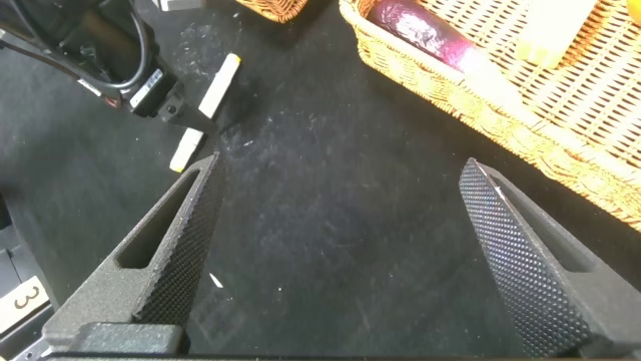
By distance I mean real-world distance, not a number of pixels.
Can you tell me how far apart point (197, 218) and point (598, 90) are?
0.991ft

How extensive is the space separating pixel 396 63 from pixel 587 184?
16.9cm

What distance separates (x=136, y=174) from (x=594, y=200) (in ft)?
1.534

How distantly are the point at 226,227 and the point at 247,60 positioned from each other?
198 mm

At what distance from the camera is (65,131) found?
485 mm

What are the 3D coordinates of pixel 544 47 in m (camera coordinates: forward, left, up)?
(0.242, -0.170, 0.102)

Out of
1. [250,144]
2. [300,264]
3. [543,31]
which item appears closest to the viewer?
[543,31]

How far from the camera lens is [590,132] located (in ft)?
0.796

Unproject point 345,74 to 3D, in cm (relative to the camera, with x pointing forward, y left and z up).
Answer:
(33.8, -2.8, 11.3)

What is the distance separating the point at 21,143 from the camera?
52.0 cm

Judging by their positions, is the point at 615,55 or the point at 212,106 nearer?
the point at 615,55

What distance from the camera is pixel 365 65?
0.332 meters

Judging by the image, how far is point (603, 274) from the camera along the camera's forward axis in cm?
7.2

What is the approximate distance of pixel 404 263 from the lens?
0.276 m

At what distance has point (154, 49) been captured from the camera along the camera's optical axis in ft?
0.944

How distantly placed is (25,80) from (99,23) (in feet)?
1.479

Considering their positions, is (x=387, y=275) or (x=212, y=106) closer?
(x=387, y=275)

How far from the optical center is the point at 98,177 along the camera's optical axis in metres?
0.436

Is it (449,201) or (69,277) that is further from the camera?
(69,277)

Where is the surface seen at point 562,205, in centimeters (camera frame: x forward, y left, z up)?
(24.3, -18.4, -1.6)

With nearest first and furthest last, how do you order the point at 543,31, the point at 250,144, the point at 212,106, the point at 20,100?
1. the point at 543,31
2. the point at 250,144
3. the point at 212,106
4. the point at 20,100

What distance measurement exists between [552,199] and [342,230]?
0.169 meters

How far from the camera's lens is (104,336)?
6.4 centimetres
